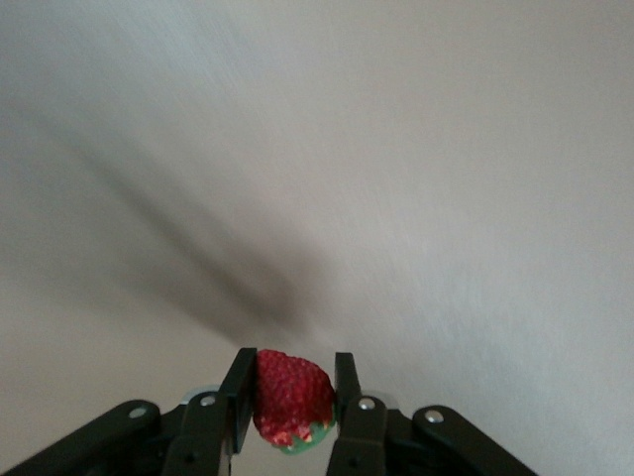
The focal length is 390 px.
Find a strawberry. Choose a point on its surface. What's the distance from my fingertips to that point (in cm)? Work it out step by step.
Where the fingertips would meet: at (296, 387), depth ≈ 16.4 cm
Strawberry: at (291, 399), depth ≈ 13.3 cm
Forward = object depth − fingertip depth = 13.3 − 16.4 = -3.1 cm
Right of the fingertips ≈ 0.0 cm
Down from the fingertips ≈ -0.8 cm
Total distance = √(forward² + right² + down²) = √((-3.1)² + 0.0² + (-0.8)²) = 3.2 cm
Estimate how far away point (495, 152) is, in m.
0.182
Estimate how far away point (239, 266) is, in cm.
18.4
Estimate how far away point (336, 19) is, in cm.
16.7
